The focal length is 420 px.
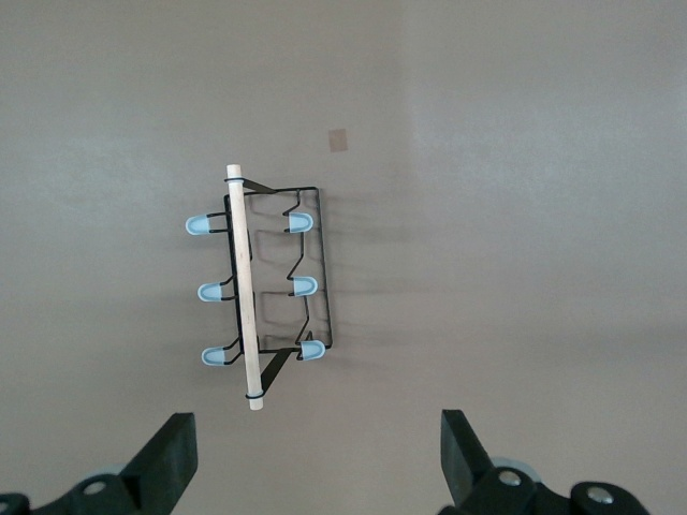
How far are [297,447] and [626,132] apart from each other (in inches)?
24.98

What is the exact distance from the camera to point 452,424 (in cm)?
13.7

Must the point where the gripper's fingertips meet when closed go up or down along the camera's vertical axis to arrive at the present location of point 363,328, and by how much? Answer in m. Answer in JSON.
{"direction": "down", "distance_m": 0.032}

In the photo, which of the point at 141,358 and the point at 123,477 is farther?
the point at 141,358

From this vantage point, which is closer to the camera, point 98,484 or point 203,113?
point 98,484

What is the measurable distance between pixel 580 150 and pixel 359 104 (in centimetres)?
30.3

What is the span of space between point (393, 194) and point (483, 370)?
28.0 centimetres

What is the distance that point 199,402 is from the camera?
2.013ft

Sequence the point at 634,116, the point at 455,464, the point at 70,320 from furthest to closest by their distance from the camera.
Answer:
the point at 70,320 > the point at 634,116 > the point at 455,464

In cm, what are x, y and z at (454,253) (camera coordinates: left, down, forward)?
(-14.9, -1.2, 57.5)

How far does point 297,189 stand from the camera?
0.573 metres

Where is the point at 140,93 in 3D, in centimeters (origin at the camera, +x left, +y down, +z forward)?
(28.6, -23.3, 57.0)

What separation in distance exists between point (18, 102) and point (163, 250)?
287 millimetres

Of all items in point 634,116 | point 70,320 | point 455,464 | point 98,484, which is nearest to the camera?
point 98,484

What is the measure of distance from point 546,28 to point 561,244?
0.933 feet

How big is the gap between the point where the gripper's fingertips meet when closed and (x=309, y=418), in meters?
0.477

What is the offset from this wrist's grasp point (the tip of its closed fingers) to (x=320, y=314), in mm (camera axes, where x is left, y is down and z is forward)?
(27, 13, 428)

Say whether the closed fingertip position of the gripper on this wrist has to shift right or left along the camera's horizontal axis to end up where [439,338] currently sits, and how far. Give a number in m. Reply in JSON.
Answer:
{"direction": "right", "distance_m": 0.141}

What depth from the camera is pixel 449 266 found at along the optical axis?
0.577 metres

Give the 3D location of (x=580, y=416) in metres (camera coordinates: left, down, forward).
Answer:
(-0.334, 0.222, 0.590)

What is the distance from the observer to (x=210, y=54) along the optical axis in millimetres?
561

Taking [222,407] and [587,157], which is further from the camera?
[222,407]

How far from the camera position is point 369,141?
0.564m

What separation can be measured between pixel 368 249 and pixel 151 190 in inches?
12.46

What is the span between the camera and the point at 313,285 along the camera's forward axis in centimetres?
48.0

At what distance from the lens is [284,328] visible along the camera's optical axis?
1.957ft

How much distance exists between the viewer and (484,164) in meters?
0.561
